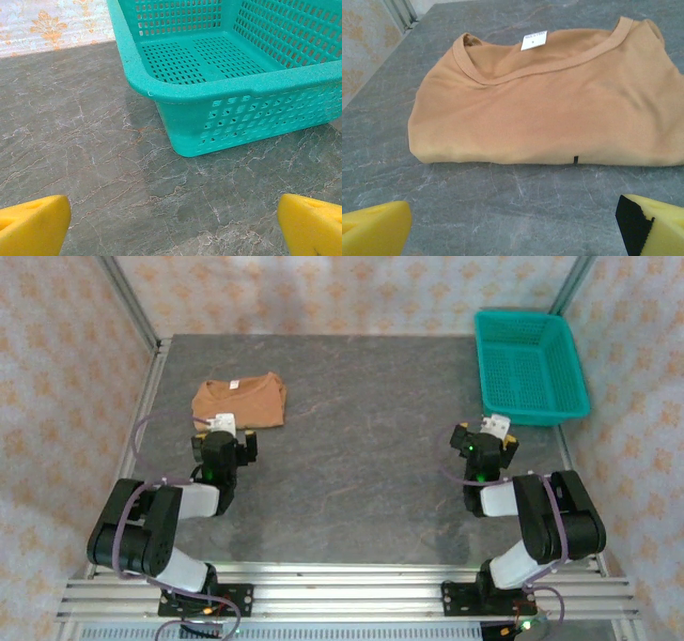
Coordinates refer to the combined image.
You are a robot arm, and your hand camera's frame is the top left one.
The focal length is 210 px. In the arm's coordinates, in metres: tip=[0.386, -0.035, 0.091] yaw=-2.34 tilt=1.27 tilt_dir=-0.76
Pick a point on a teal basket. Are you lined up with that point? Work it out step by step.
Teal basket: at (229, 88)
Going straight down, the gripper lands at: (177, 255)
Offset right in the image ~ 0.031 m
Offset up in the image ~ 0.050 m
Image right, in the arm's axes = (cos(yaw), sin(yaw)) = (cos(-2.34), sin(-2.34)) = (-0.696, -0.718)
Image up, in the arm's axes = (-sin(yaw), cos(yaw)) = (0.718, -0.696)
Move = offset right * image right + offset up * image up = 0.031 * (-0.696, -0.718) + 0.050 * (0.718, -0.696) = (0.014, -0.057) m
Target = tip + move = (0.386, -0.035) + (0.014, -0.057) = (0.400, -0.092) m
Length of the move = sqrt(0.014**2 + (-0.057)**2) = 0.059 m
Lined up (within 0.02 m)? 0.059 >= 0.02, so no
